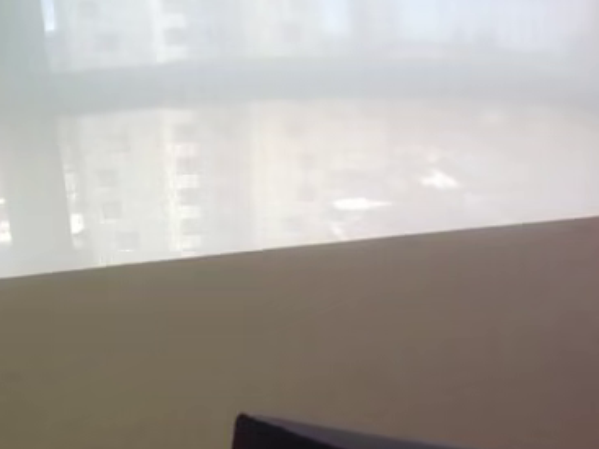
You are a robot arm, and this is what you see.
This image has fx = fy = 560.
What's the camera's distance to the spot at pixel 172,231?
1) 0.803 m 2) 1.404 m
1
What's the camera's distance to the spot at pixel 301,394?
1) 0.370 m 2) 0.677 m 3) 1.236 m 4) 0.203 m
1
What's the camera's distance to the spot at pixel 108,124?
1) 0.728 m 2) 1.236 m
1
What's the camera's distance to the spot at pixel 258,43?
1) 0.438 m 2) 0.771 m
2
